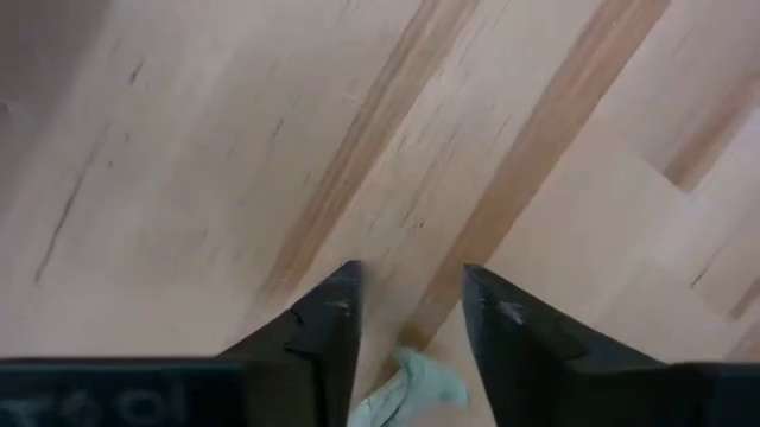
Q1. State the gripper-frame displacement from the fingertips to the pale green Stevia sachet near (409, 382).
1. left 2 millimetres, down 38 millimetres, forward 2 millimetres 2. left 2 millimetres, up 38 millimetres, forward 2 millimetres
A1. 1. left 2 millimetres, down 38 millimetres, forward 2 millimetres

